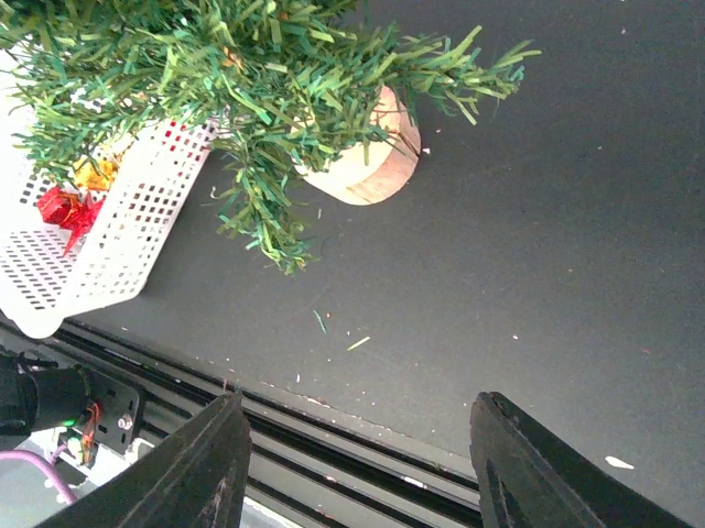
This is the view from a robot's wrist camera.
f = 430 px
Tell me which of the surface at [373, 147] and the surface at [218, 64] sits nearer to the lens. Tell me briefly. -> Pretty sure it's the surface at [218, 64].
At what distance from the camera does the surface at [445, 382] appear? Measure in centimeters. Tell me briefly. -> The camera is 32.2 centimetres from the surface at [445, 382].
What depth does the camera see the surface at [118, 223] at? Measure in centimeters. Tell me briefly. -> 37.8 centimetres or so.
